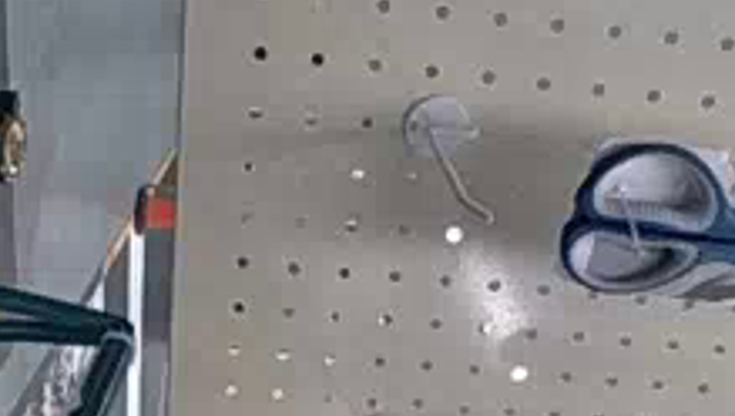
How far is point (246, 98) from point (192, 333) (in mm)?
145

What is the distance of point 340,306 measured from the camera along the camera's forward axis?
423 millimetres

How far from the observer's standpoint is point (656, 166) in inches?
12.54

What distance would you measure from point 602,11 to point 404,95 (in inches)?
4.06

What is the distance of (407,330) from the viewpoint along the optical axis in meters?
0.433

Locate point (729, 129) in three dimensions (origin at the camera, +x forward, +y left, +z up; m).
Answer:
(0.406, -0.187, 0.040)

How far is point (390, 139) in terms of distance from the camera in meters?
0.389

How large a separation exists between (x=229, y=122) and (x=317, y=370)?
16.1 cm

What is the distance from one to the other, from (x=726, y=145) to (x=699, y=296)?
3.84 inches

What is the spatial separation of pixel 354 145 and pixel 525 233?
0.357ft

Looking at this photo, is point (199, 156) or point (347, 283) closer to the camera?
point (199, 156)

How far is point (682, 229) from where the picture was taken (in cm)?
32.6

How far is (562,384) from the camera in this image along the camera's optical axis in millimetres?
456

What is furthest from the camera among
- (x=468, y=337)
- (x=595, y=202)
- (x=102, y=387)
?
(x=468, y=337)

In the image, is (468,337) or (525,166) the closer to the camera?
(525,166)

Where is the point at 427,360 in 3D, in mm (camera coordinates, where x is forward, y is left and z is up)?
(442, -35, -93)

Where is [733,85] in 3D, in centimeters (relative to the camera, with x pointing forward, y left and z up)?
(39.7, -18.4, 6.2)

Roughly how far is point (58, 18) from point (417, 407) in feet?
3.261

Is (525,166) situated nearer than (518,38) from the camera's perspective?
No

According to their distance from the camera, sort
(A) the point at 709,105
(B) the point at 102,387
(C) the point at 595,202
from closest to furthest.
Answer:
1. (B) the point at 102,387
2. (C) the point at 595,202
3. (A) the point at 709,105

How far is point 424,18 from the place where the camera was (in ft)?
1.211

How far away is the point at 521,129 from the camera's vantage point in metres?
0.394

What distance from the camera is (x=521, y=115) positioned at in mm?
392
